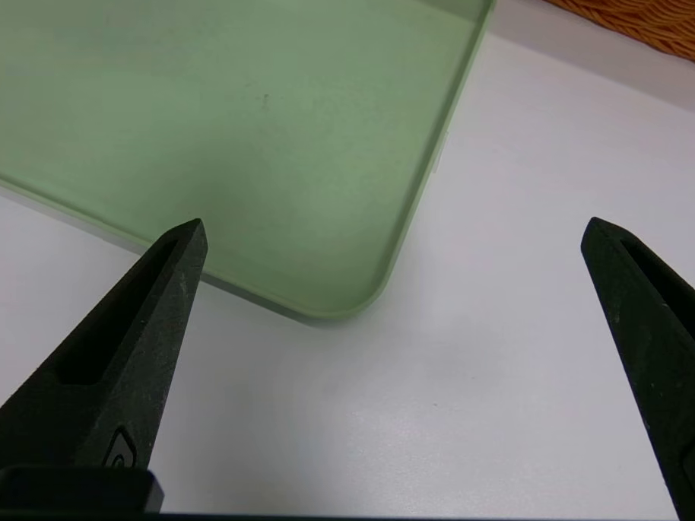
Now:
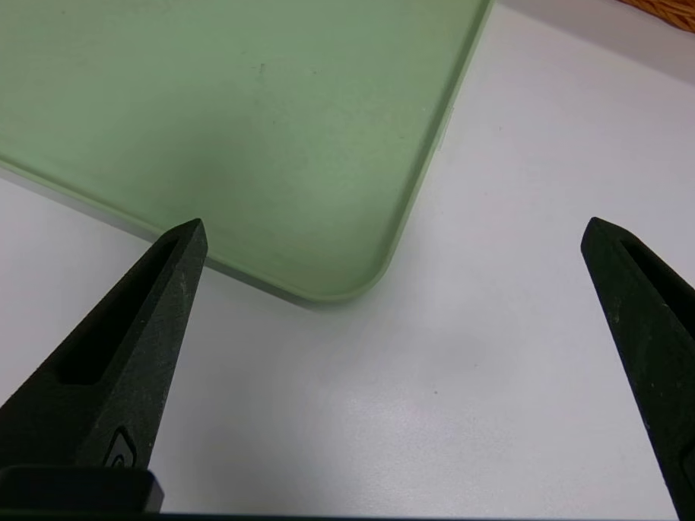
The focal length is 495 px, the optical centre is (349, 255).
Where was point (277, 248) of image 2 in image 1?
[280, 266]
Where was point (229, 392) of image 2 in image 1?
[234, 405]
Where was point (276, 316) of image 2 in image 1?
[279, 331]
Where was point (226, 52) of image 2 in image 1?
[232, 82]
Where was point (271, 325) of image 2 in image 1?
[275, 341]
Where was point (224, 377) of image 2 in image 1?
[230, 391]
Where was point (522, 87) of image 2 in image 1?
[514, 111]
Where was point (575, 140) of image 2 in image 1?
[566, 160]
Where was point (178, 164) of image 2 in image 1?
[186, 188]
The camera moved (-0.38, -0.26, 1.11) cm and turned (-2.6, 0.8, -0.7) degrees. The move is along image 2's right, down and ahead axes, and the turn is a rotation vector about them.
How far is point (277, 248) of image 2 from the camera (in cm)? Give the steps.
Same point in image 1: (280, 266)
Lens distortion: small
With the camera's turn undone = (280, 266) rotated by (2.6, -0.8, 0.7) degrees = (273, 243)
Parallax in y = 243 - 248 = -5 px, too small to triangulate
Estimated depth: about 25.9 cm
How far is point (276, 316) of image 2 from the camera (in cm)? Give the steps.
Same point in image 1: (279, 331)
Lens distortion: small
With the camera's turn undone = (279, 331) rotated by (2.6, -0.8, 0.7) degrees = (272, 307)
Parallax in y = 307 - 316 = -9 px, too small to triangulate
Estimated depth: about 25.2 cm
